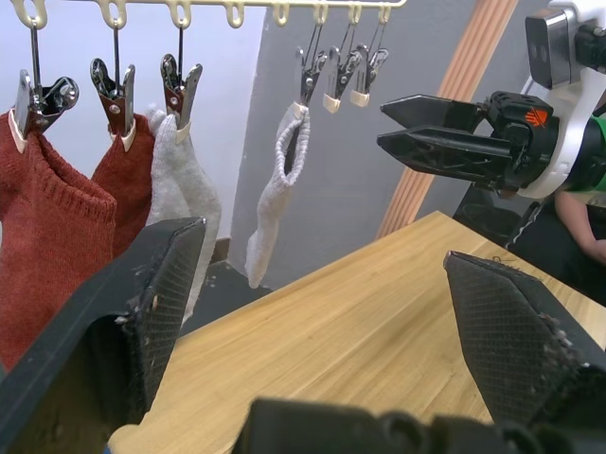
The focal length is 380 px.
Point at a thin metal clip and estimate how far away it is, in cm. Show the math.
Pixel: (116, 96)
Edge pixels: (95, 87), (134, 73)
Span in the image = sqrt((134 - 95)^2 + (87 - 73)^2) = 41 px
Real span: about 2.2 cm
Depth = focal length * real span / span in the image = 380 * 2.2 / 41 = 20.4 cm
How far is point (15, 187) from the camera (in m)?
0.21
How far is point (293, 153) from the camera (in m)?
0.29
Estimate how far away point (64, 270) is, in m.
0.22
